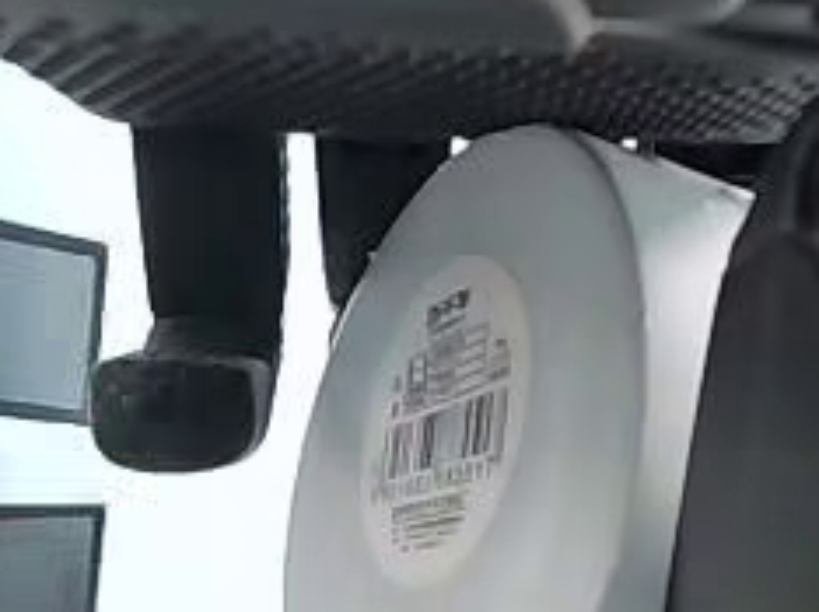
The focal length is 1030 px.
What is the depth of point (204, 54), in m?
0.079
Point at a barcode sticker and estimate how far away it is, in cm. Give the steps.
Pixel: (442, 438)
Endpoints: (414, 586), (479, 260)
Apparent size = √((479 − 414)² + (586 − 260)²) = 332 px
Real size ≈ 3.0 cm
Distance from the camera = focal length × real size / apparent size = 1030 × 3.0 / 332 = 9.3 cm
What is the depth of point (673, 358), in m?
0.072
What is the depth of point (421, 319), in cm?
9.9
